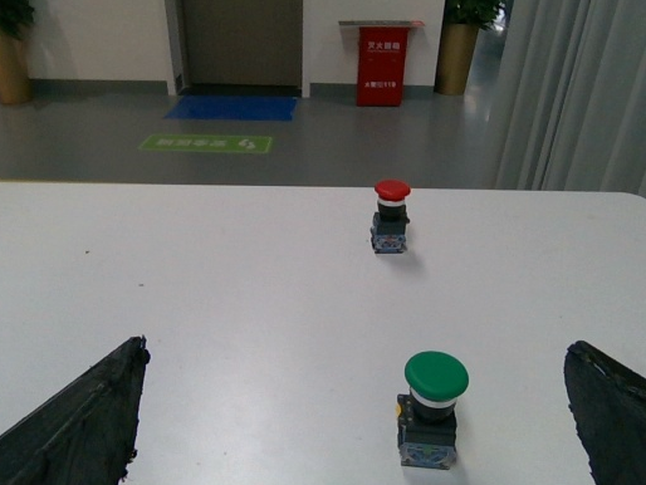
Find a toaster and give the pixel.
not in view
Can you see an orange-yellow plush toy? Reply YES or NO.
NO
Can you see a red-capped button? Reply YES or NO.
YES
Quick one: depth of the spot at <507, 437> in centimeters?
35.0 centimeters
